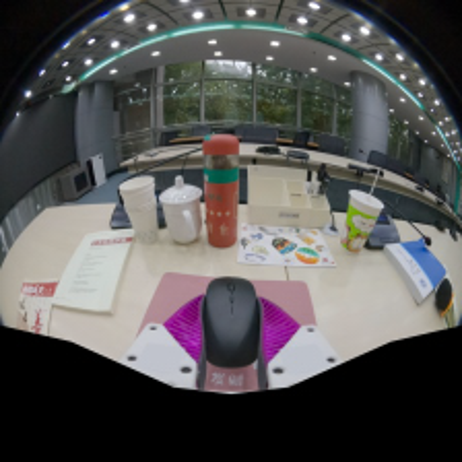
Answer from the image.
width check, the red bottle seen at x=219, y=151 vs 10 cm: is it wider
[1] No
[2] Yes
[1] No
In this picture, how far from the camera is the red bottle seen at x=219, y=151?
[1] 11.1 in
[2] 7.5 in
[1] 11.1 in
